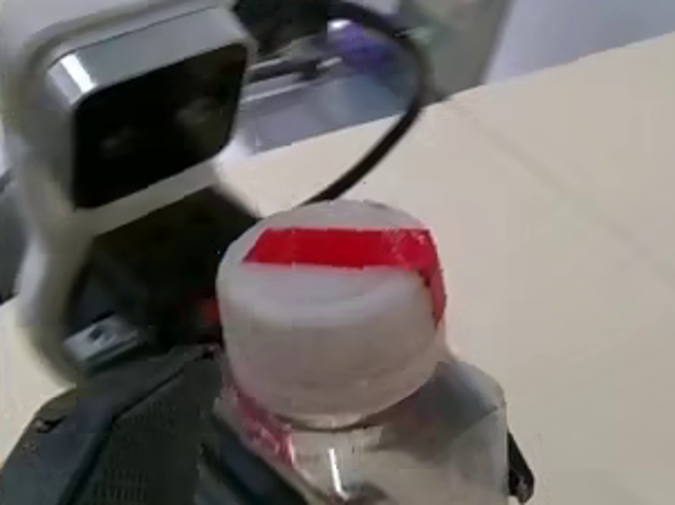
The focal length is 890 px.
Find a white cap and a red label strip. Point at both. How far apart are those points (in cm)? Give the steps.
White cap: pixel (324, 340), depth ≈ 13.9 cm
Red label strip: pixel (303, 245), depth ≈ 15.3 cm
Gap across the image ≈ 1.6 cm
Depth gap = 15.3 − 13.9 = 1.4 cm
Straight-line distance = √(gap across the image² + depth gap²) = √(1.6² + 1.4²) = 2.1 cm
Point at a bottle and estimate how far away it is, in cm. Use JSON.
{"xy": [348, 391], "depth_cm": 14.3}
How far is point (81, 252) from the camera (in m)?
0.20
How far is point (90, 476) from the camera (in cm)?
6.9
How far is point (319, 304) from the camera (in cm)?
14.0
